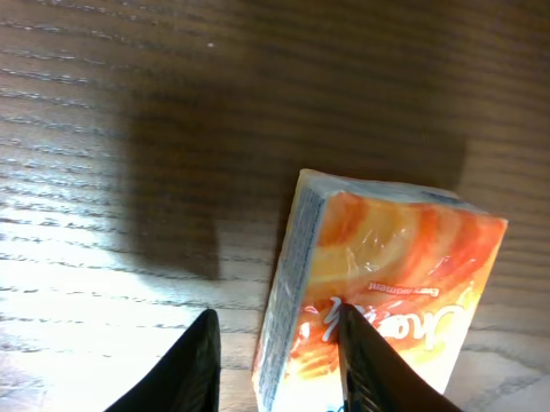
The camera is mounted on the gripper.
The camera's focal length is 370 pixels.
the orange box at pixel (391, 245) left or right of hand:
Right.
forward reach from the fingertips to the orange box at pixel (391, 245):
1.1 centimetres.
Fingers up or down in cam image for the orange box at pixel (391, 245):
Up.
